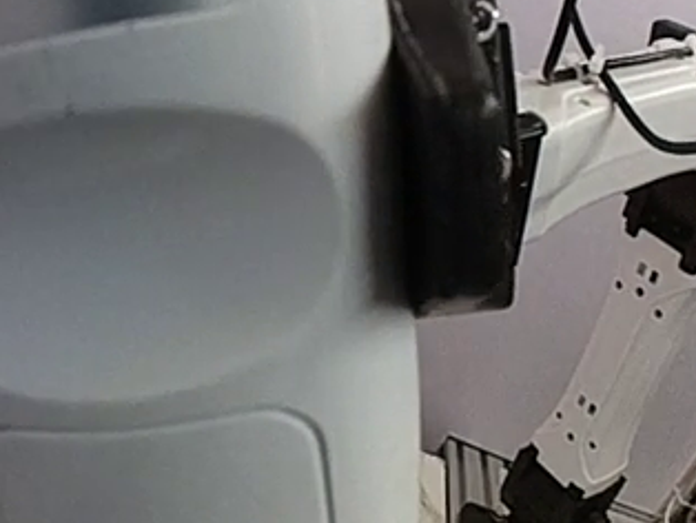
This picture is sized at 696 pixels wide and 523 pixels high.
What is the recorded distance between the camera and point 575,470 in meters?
0.50

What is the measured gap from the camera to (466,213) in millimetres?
53

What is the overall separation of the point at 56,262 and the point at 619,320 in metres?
0.44

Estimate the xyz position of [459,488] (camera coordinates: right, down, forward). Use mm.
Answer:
(116, 226, 725)

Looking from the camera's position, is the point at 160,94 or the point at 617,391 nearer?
the point at 160,94

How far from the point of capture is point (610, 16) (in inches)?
25.23

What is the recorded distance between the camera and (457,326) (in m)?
0.76

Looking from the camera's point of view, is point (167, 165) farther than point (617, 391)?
No

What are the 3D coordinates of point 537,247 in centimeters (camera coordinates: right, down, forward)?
(18.7, -1.3, 72.5)

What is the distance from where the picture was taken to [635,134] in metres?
0.30

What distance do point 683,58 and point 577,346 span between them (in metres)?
0.46

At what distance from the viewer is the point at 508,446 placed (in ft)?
2.64

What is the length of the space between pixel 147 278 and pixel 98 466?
0.02m

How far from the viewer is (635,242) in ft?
1.40

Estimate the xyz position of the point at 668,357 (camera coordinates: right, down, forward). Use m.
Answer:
(0.204, 0.061, 0.446)

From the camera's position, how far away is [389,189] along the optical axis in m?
0.06

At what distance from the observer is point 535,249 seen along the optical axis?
2.381ft

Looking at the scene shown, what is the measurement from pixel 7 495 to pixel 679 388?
31.81 inches

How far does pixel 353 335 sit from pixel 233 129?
0.02 m
